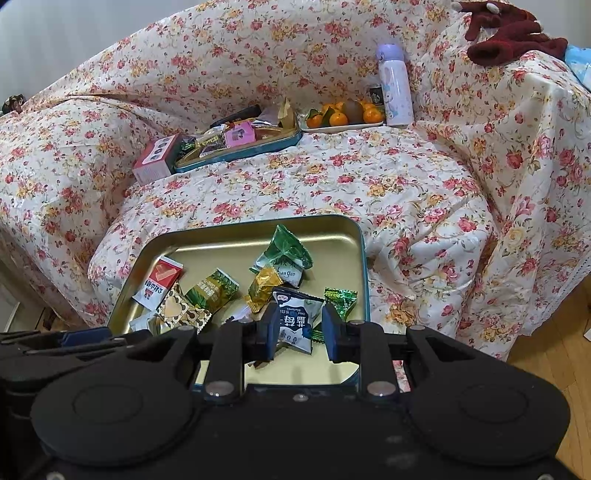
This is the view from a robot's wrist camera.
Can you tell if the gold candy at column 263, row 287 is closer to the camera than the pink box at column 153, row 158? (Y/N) Y
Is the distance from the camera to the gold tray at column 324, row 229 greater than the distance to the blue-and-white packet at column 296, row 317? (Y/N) Y
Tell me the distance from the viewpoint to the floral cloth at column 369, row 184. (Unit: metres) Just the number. 0.406
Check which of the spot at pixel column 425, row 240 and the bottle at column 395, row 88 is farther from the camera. bottle at column 395, row 88
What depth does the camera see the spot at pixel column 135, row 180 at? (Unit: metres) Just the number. 0.623
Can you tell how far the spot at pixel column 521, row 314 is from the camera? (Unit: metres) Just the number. 0.295
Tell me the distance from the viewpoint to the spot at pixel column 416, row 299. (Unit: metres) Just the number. 0.323
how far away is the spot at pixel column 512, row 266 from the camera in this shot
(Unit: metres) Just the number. 0.269
